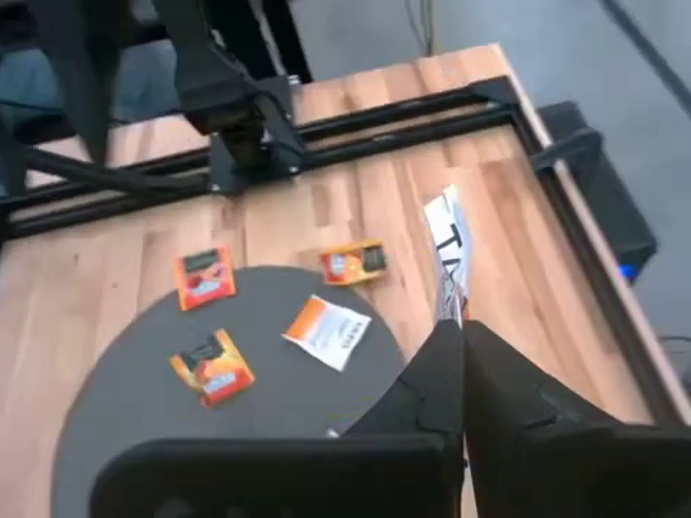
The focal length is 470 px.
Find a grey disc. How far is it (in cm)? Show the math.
Location: (136, 407)
Opposite edges: (65, 425), (381, 322)
Apparent span = √((381 − 65)² + (425 − 322)²) = 332 px
Actual span ≈ 35.4 cm
Depth = focal length × actual span ÷ apparent span = 470 × 35.4 ÷ 332 = 50.1 cm
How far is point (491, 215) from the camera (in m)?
0.59
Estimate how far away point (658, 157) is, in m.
1.64
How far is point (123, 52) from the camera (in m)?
0.21
